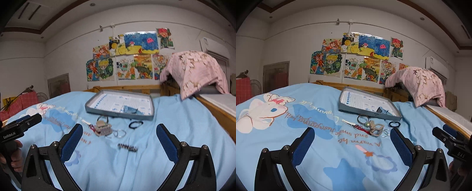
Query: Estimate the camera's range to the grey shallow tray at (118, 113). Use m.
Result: About 0.401 m.
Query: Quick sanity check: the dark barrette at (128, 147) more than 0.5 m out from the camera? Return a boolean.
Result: False
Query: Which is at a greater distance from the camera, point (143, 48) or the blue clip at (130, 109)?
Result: Point (143, 48).
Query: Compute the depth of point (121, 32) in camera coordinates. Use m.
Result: About 1.147 m.
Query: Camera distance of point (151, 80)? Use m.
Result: About 1.223 m.
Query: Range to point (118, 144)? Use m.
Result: About 0.239 m.
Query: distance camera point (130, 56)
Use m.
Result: About 1.216 m.
